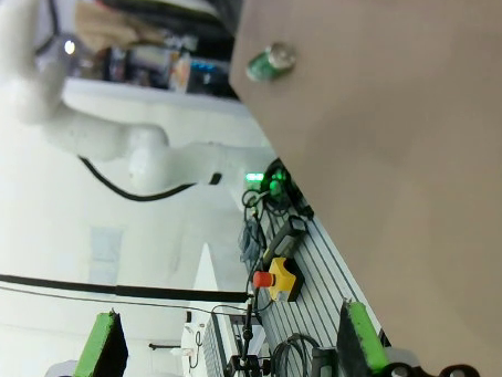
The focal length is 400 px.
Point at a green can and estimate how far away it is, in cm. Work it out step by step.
Pixel: (274, 61)
Edges: (263, 51), (280, 76)
Size in pixels = √((280 - 263)² + (76 - 51)²) = 30 px
Actual size ≈ 5.6 cm
Depth = focal length · actual size / size in pixels = 400 · 5.6 / 30 = 74.7 cm
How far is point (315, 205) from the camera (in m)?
0.56
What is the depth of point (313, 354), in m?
0.68
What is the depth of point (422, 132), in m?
0.35
